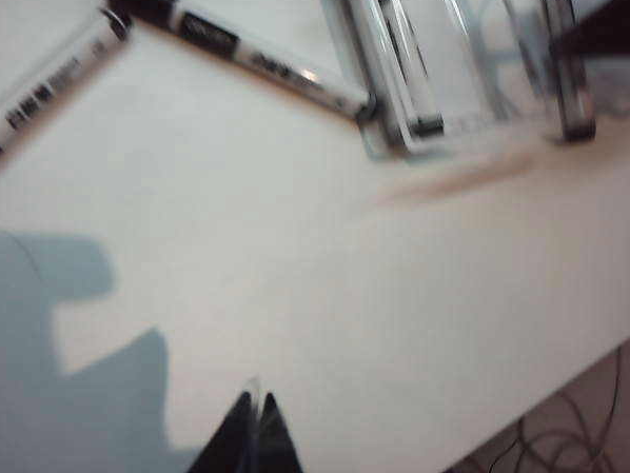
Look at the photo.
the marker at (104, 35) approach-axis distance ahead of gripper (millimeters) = 157
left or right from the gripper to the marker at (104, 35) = left
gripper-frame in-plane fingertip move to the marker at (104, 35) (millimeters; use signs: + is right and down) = [-78, -49]
